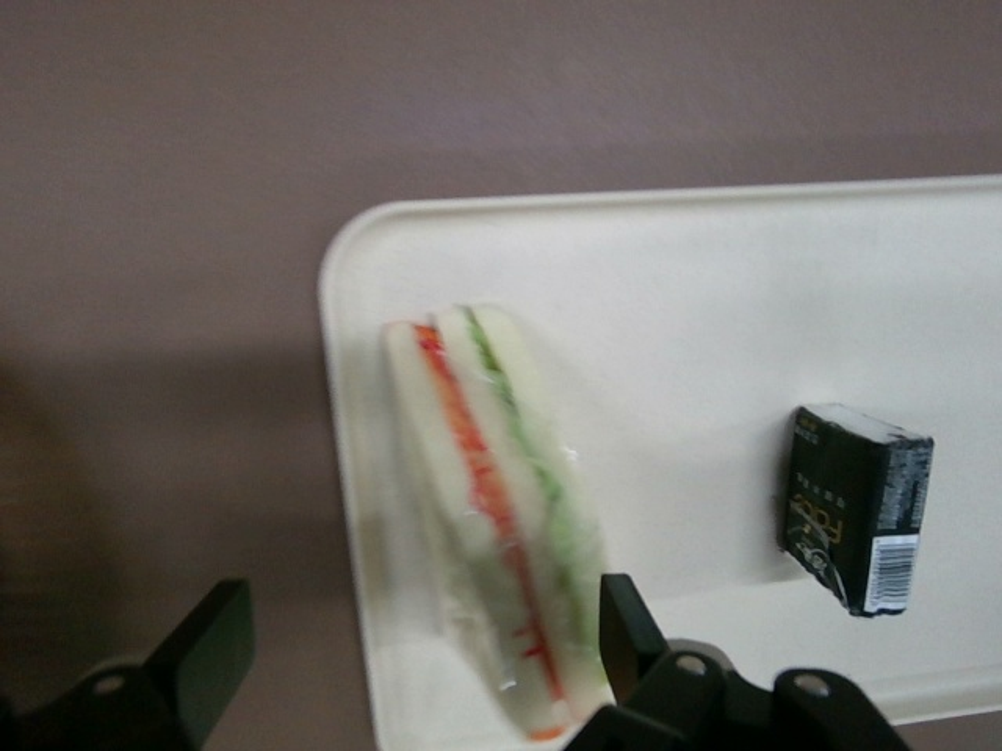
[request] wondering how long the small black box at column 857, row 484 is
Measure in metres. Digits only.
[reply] 0.074
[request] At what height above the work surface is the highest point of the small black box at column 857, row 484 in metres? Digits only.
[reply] 0.056
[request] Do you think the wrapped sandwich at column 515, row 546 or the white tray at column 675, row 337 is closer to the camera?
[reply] wrapped sandwich
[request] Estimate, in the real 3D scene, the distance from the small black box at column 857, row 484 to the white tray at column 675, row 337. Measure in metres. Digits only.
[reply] 0.090
